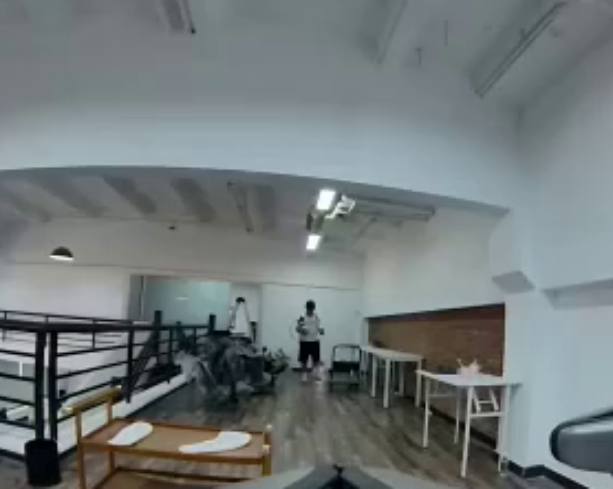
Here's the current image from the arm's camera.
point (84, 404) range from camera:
1.0 m
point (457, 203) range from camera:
2.5 m
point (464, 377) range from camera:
2.4 m
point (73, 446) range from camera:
2.0 m
